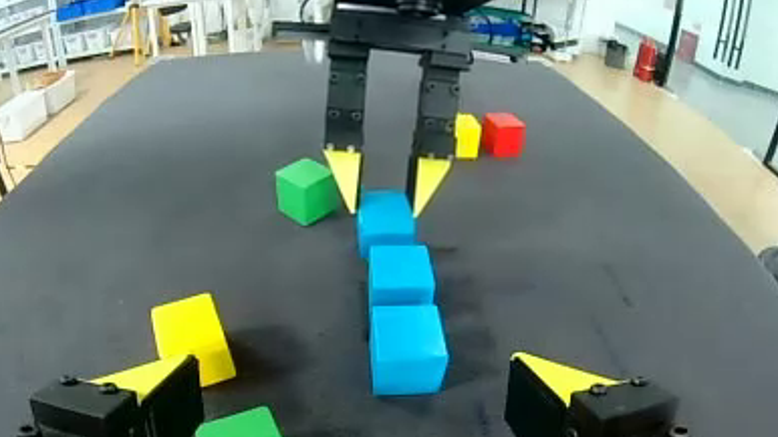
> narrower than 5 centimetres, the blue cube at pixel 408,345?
yes
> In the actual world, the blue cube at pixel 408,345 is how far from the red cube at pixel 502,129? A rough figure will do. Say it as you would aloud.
twenty-five centimetres
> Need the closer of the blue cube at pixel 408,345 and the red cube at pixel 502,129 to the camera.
the blue cube
